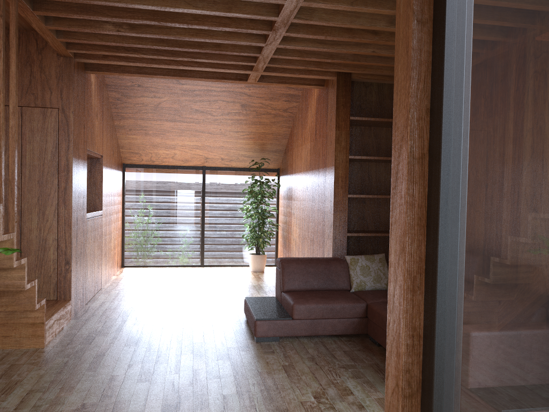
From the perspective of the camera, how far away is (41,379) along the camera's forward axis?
286 cm

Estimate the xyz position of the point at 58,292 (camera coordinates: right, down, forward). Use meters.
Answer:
(-1.96, 0.73, 4.17)

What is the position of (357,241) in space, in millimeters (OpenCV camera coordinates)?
(813, 348, 5112)

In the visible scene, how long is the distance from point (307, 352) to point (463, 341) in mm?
2521

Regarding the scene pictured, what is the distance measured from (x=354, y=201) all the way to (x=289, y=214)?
1737mm

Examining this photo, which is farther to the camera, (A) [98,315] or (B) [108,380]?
(A) [98,315]

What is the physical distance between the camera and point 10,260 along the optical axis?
282 centimetres

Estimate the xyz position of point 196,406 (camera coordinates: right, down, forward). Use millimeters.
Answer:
(-460, 1060, 2551)

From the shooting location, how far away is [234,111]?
6.28 m

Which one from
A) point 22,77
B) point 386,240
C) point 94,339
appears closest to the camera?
point 94,339

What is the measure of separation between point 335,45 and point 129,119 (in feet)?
11.5

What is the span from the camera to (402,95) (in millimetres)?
1219

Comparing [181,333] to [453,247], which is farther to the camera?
[181,333]

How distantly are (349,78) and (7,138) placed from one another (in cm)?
312

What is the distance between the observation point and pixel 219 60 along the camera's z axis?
13.5ft

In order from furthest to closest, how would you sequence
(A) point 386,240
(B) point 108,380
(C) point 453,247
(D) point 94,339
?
(A) point 386,240 > (D) point 94,339 > (B) point 108,380 > (C) point 453,247

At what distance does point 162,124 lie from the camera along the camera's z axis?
640 cm

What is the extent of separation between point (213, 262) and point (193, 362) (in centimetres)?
424

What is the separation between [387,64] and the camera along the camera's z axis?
4125mm

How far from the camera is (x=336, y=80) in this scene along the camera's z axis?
459 centimetres

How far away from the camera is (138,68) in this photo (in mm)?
4663

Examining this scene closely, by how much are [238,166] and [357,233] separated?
320 centimetres

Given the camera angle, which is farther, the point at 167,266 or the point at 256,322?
the point at 167,266
